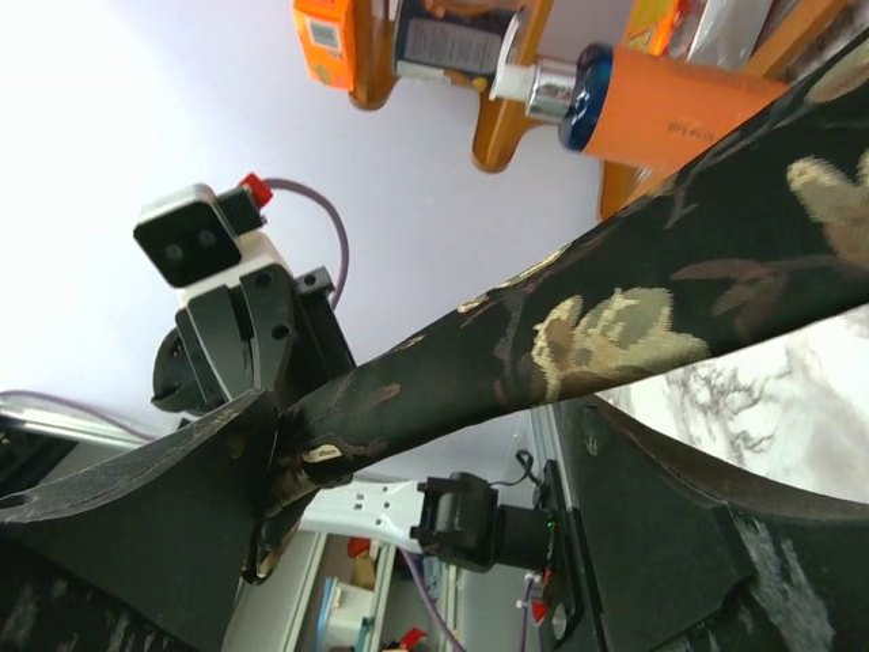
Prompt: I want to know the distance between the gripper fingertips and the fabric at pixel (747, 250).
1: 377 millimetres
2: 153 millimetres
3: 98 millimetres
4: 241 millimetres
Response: 3

